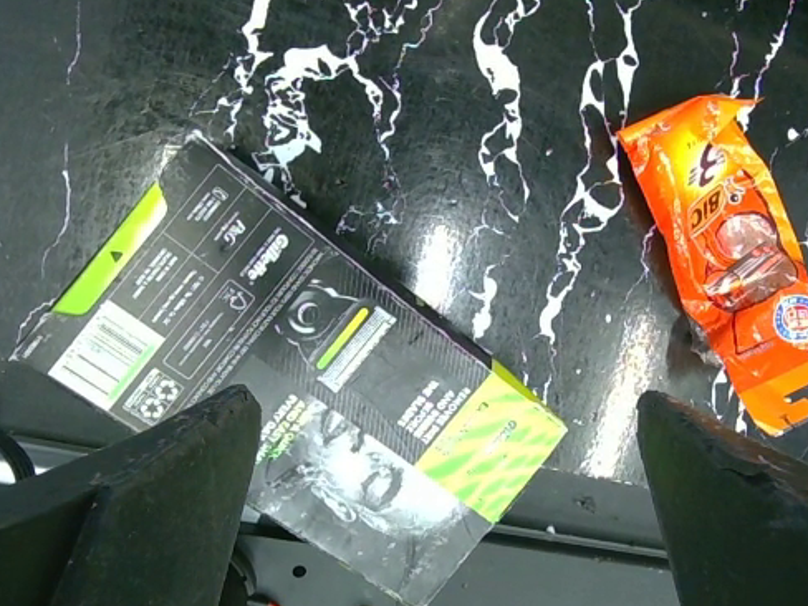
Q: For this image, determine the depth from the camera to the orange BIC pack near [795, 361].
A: Roughly 0.313 meters from the viewpoint.
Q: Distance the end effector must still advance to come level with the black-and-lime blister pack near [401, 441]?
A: 0.045 meters forward.
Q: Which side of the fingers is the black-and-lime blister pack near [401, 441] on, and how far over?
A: Close to 0.021 meters left.
